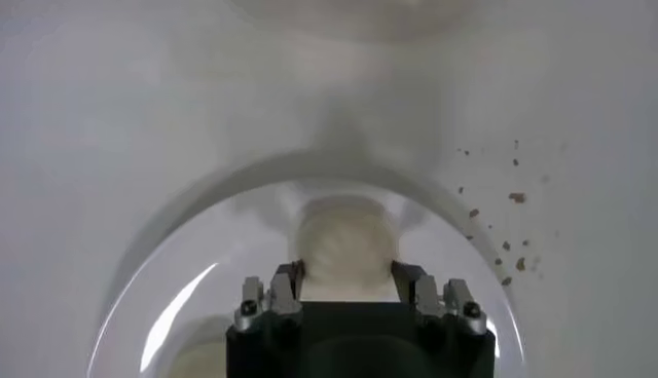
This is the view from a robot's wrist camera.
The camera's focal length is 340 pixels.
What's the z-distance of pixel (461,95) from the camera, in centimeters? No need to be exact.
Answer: 28 centimeters.
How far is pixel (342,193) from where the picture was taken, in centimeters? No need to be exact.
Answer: 25 centimeters.
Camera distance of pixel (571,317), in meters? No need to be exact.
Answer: 0.29 meters.
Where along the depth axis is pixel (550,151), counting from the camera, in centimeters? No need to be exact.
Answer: 29 centimeters.
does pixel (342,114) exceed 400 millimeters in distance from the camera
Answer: No.
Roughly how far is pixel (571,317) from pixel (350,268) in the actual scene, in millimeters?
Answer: 211 millimeters.
